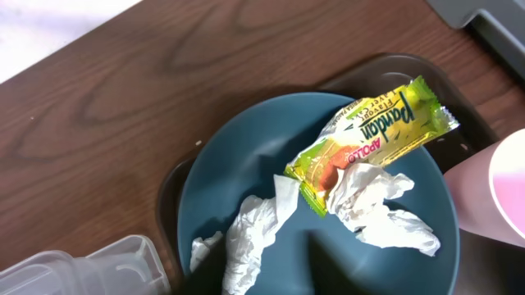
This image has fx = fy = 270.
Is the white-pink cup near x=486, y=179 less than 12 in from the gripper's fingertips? yes
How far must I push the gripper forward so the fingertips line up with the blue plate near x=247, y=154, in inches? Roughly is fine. about 6 in
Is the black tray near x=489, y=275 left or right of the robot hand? right
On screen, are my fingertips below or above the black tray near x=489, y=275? above
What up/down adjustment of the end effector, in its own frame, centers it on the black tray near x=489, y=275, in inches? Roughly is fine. down: 5 in
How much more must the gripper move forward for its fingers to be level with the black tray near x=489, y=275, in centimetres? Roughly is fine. about 8 cm
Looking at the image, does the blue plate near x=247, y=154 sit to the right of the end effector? no
